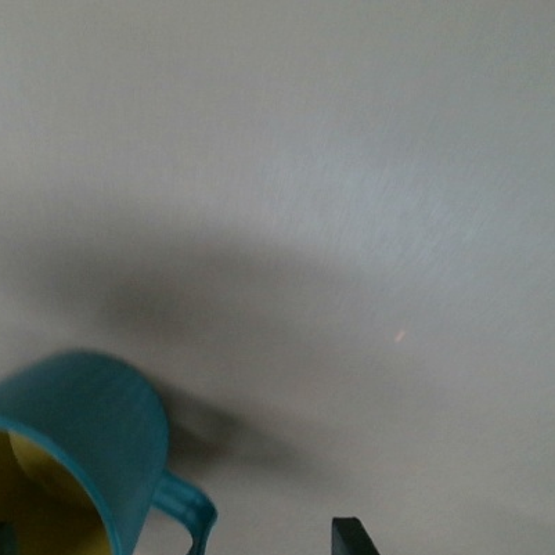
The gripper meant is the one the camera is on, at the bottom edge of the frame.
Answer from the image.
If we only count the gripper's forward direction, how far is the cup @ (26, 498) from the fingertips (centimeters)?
approximately 6.4 centimeters

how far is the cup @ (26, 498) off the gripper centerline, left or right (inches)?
2.6 inches left

